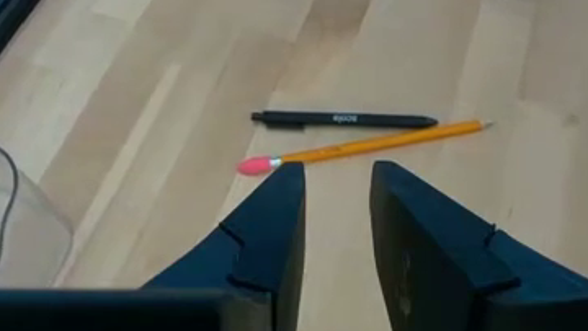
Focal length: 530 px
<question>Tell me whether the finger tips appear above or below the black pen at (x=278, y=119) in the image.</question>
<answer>below</answer>
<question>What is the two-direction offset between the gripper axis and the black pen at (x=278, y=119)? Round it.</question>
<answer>left 2 centimetres; down 10 centimetres</answer>
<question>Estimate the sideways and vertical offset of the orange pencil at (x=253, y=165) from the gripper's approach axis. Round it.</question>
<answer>left 4 centimetres; down 13 centimetres</answer>
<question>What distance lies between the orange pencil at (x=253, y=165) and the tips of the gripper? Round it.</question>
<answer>30 centimetres</answer>
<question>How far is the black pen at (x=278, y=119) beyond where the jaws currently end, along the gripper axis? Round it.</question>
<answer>29 centimetres</answer>
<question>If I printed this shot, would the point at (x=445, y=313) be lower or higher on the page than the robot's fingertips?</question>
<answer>lower</answer>
